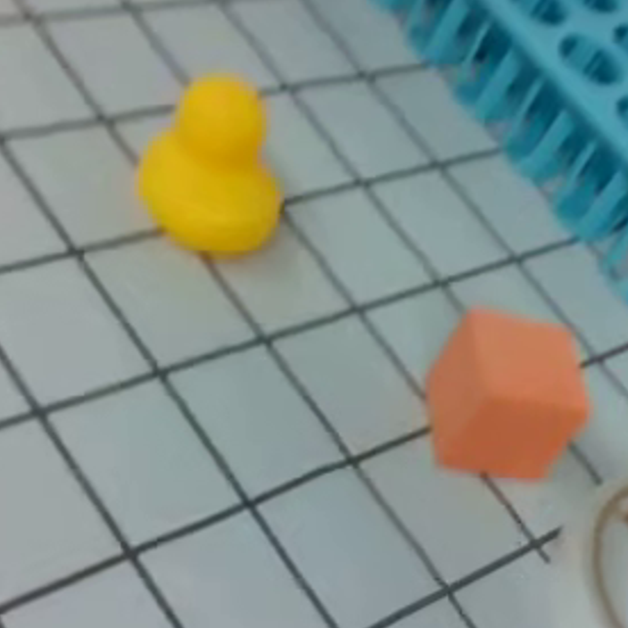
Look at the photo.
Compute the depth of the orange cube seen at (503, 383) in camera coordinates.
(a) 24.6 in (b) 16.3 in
(b) 16.3 in
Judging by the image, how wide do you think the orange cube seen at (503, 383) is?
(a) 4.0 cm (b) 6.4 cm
(b) 6.4 cm
